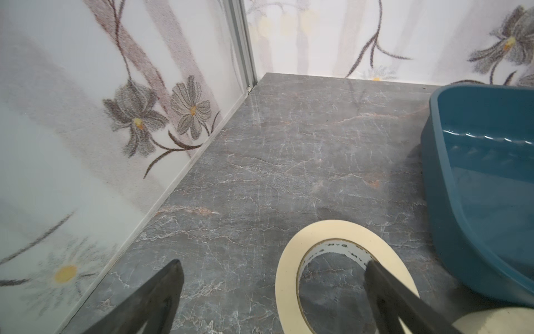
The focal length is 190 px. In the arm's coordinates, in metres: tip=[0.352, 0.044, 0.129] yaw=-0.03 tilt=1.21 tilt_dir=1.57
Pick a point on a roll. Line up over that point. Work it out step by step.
Roll: at (289, 260)
Where the gripper would land: (281, 300)
Gap right in the picture ≈ 0.009 m
Gap up in the picture ≈ 0.029 m
Picture right, in the arm's axes = (cos(yaw), sin(yaw)) = (cos(-0.03), sin(-0.03)) = (1.000, -0.030)
Picture up, in the arm's axes = (-sin(yaw), cos(yaw)) = (0.030, 1.000)
Move = gap right × picture right + gap up × picture up = 0.009 × (1.000, -0.030) + 0.029 × (0.030, 1.000) = (0.010, 0.029) m
Target = tip + move = (0.352, 0.044) + (0.010, 0.029) = (0.362, 0.073) m
Distance to move = √(0.010² + 0.029²) = 0.031 m
Lined up already (within 0.02 m)? 0.031 ≥ 0.02, so no
